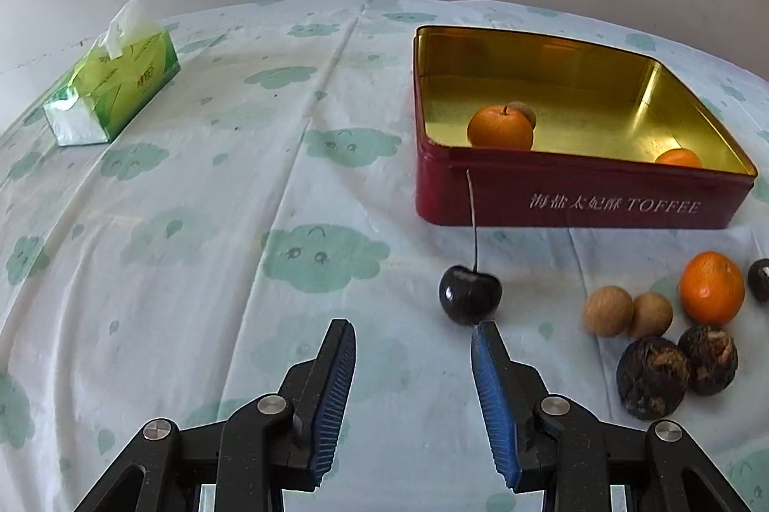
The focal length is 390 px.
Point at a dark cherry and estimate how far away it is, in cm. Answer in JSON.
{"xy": [468, 295], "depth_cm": 16.3}
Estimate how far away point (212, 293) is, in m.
0.18
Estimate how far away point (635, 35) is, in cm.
47.4
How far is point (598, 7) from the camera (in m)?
0.58
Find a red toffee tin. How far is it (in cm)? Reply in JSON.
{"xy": [580, 196], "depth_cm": 19.6}
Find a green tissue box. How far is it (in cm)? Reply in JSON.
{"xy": [113, 82], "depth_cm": 25.7}
